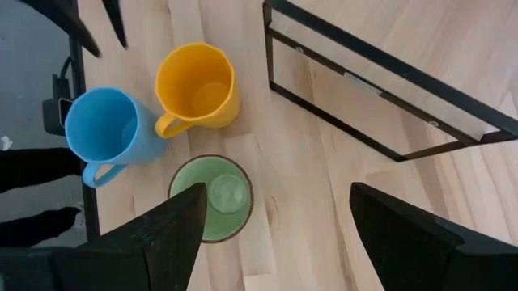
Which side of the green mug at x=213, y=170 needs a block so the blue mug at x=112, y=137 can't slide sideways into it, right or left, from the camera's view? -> left
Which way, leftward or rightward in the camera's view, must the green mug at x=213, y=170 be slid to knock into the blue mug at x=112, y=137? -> leftward
